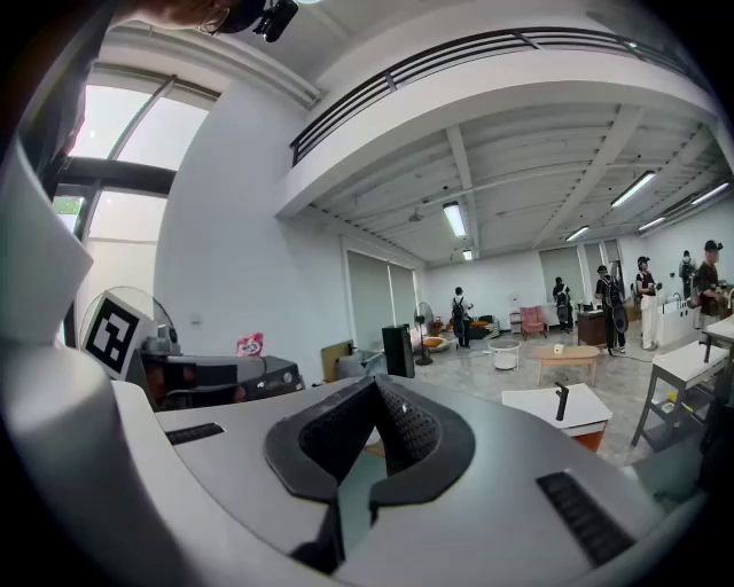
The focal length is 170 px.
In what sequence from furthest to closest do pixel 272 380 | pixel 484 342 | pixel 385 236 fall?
1. pixel 484 342
2. pixel 385 236
3. pixel 272 380

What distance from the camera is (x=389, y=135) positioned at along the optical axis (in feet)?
3.29

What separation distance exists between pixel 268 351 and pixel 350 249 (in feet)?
7.21

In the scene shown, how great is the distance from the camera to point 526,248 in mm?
4276

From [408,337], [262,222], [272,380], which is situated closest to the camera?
[272,380]

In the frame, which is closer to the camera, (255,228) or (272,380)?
(272,380)

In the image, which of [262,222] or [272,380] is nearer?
[272,380]

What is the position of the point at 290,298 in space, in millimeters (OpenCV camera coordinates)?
(-998, 68, 1905)

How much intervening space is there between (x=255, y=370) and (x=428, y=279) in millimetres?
6047

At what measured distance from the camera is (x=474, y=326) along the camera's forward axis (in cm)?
501.7

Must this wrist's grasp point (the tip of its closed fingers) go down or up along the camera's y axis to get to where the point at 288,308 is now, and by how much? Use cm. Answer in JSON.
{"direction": "down", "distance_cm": 13.3}

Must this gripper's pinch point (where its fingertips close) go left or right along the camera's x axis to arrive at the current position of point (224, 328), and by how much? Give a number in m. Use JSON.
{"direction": "left", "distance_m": 1.366}

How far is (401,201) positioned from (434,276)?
4227 millimetres

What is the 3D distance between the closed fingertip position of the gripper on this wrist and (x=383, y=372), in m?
2.48

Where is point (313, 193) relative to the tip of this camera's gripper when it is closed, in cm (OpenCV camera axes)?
(-63.5, -108.4, 147.9)

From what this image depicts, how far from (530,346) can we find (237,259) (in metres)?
5.63

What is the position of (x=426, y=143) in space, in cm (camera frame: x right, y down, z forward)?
(47.8, -142.2, 131.2)

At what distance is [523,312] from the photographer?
4.16 metres

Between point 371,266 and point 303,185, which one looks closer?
point 303,185

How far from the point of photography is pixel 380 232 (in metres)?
3.40

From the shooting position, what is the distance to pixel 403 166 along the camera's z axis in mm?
1632

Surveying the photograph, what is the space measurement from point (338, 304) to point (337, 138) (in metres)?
2.10

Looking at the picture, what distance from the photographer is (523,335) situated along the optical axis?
4162mm

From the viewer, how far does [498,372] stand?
102.18 inches

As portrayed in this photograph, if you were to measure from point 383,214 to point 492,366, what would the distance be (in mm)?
3507

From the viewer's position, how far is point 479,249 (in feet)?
15.57

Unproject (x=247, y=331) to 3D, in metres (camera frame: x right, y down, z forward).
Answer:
(-1.251, 0.381, 1.434)
